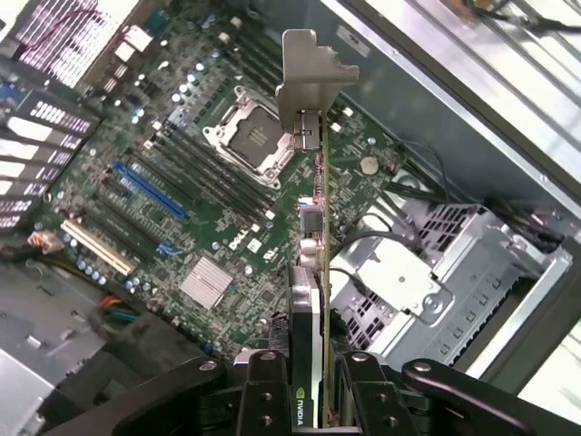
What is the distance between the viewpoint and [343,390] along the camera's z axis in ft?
0.324

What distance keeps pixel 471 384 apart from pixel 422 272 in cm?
23.9

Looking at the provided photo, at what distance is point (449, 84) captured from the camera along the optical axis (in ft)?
0.789

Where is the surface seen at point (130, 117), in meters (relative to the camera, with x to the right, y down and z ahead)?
(-0.170, -0.112, 0.379)

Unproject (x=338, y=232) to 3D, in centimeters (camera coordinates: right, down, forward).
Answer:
(5.3, 1.1, 39.4)

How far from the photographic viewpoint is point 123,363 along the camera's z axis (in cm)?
27.7

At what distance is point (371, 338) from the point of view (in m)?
0.332

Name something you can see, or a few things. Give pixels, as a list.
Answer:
- silver metal bracket (310, 82)
- gpu (314, 273)

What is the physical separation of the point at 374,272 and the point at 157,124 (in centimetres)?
25.7

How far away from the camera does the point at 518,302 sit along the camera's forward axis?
1.013 feet

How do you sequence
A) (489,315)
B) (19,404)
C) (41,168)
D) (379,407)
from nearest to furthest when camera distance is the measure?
(379,407), (19,404), (489,315), (41,168)

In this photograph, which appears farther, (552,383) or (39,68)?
(552,383)

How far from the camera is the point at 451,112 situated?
247mm

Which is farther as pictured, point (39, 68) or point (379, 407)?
point (39, 68)

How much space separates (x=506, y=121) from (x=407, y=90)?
0.237 feet

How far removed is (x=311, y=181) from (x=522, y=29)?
0.300 metres

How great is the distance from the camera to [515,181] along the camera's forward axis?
0.275 metres

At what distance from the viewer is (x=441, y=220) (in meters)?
0.374
